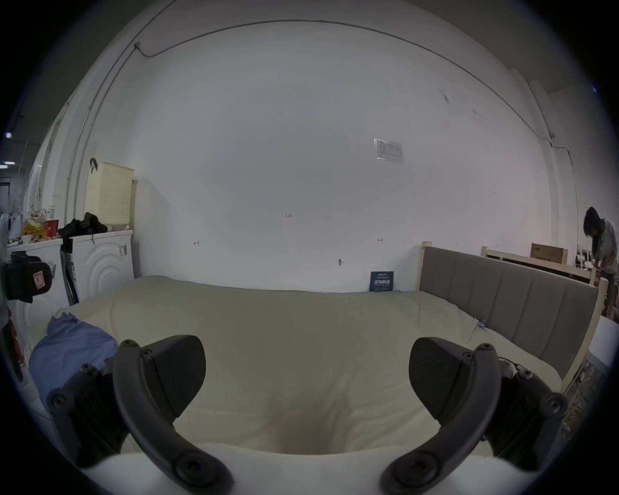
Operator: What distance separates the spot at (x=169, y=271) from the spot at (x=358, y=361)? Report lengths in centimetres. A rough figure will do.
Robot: Just about 139 cm.
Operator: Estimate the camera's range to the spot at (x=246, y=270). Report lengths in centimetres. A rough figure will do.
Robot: That's 115 cm.
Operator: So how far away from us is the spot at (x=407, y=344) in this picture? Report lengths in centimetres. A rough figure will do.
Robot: 53 cm from the camera.
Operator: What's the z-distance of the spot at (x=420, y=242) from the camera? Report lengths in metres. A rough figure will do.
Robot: I'd estimate 1.18 m.
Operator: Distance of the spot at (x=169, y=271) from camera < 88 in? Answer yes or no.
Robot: yes
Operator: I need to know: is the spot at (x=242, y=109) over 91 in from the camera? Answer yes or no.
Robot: no
